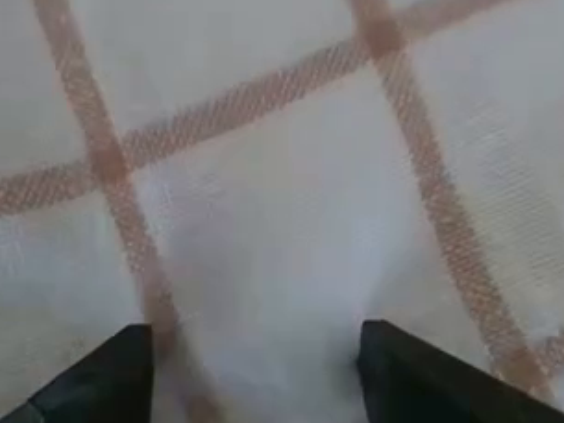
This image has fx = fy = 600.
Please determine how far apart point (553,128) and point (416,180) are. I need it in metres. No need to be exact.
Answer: 0.03 metres.
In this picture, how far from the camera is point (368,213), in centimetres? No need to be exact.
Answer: 12 centimetres.
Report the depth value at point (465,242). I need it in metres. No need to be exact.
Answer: 0.12 metres.
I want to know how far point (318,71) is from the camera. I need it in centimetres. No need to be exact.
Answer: 12 centimetres.
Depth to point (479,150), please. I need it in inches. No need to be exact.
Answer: 5 inches.
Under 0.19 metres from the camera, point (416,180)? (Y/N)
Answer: Y.
